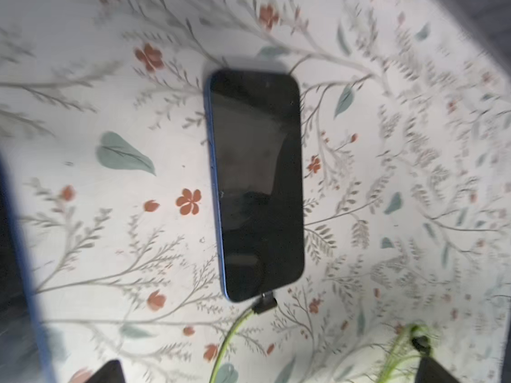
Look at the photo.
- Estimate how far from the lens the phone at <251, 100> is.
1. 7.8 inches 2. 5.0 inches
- 1
